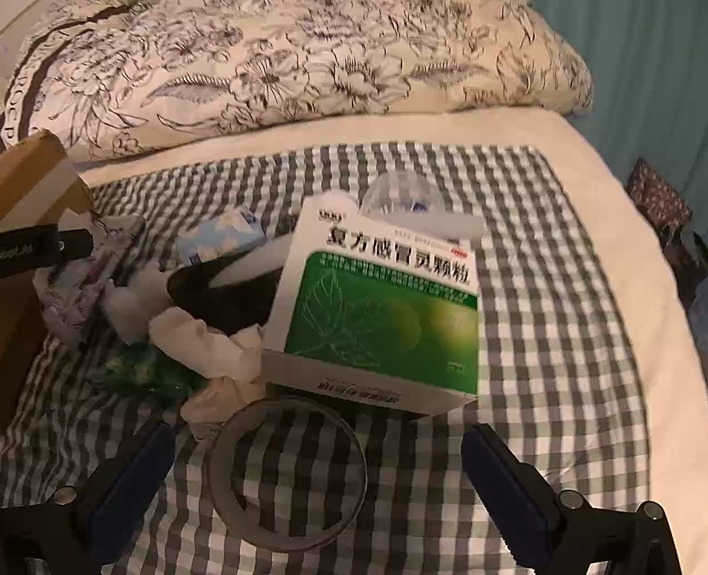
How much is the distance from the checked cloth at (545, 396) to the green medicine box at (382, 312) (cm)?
Straight line: 13.6 centimetres.
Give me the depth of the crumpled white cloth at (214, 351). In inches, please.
Roughly 7.2 inches.
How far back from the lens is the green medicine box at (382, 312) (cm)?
14.0 centimetres.
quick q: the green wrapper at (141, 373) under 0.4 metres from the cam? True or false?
true
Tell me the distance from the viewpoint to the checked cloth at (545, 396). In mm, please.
Its depth is about 191 millimetres.
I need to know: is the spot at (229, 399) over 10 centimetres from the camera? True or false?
true
